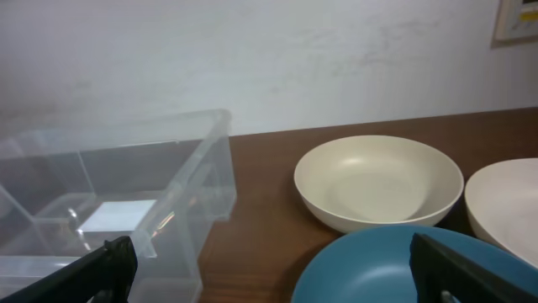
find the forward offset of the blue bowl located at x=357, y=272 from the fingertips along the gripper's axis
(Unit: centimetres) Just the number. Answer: 12
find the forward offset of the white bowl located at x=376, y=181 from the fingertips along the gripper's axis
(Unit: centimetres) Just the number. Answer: 28
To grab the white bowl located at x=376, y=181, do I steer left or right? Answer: right
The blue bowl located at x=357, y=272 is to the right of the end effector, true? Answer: yep
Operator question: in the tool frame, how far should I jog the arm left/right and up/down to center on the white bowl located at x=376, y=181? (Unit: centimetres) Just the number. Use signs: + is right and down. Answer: 16, 14
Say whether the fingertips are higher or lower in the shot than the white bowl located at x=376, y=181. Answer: lower
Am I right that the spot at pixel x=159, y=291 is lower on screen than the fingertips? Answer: yep
